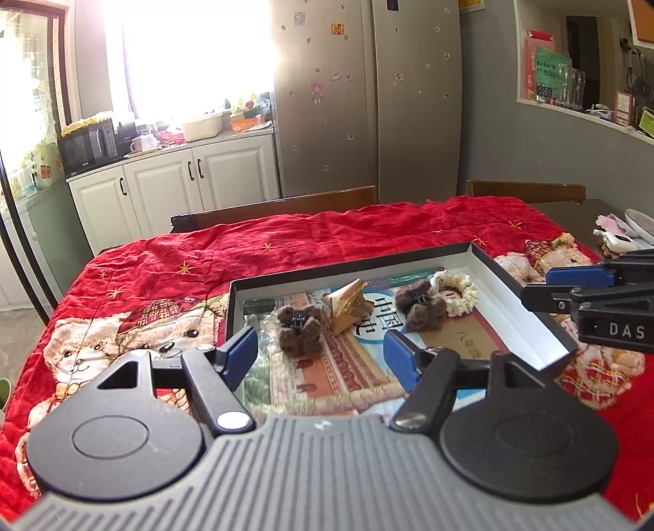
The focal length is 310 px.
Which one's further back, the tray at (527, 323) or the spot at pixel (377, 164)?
the spot at pixel (377, 164)

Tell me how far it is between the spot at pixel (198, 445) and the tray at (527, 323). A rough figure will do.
34 cm

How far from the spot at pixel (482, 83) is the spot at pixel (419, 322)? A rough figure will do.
143 cm

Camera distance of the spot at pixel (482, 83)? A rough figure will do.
115 cm

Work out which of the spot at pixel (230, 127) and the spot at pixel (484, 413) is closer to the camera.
the spot at pixel (484, 413)

